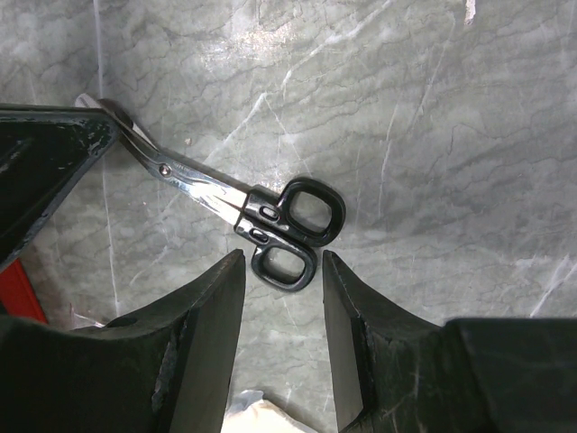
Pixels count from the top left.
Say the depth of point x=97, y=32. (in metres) It's 0.163 metres away.
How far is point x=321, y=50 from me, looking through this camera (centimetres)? Close to 14.2 centimetres.
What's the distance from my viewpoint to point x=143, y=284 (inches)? Roughly 8.7 inches.
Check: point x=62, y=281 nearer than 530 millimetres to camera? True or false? true
